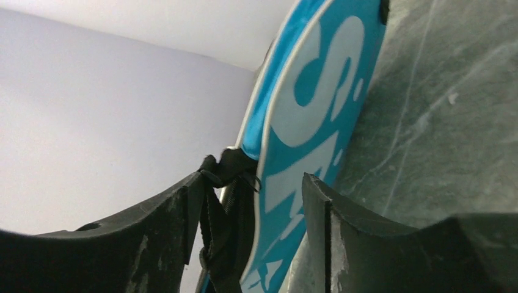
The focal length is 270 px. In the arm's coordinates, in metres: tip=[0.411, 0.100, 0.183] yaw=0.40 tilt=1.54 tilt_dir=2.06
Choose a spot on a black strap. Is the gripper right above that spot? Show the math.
Black strap: at (222, 172)
Where the gripper would land: (472, 215)
Error right in the image: about -0.016 m
Error up in the image: about 0.009 m
Image right, in the arm's axes = (cos(yaw), sin(yaw)) = (cos(0.40), sin(0.40)) = (0.921, 0.389)
Image up, in the arm's axes = (-sin(yaw), cos(yaw)) = (-0.389, 0.921)
Move = error right * image right + error up * image up = -0.016 * (0.921, 0.389) + 0.009 * (-0.389, 0.921) = (-0.018, 0.002) m
New position = tip + move = (0.411, 0.100) + (-0.018, 0.002) = (0.393, 0.102) m
Length of the move = sqrt((-0.018)^2 + 0.002^2) = 0.018 m
Lined up (within 0.02 m)? 0.018 < 0.02, so yes
